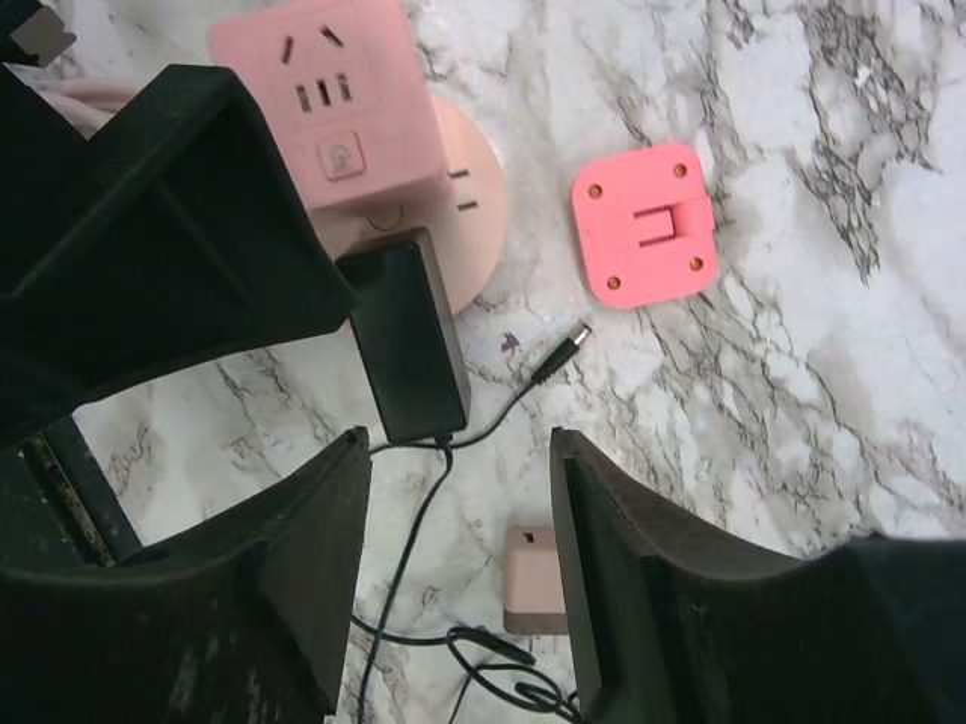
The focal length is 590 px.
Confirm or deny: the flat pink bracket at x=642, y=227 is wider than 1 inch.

yes

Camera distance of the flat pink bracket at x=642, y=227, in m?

approx. 0.253 meters

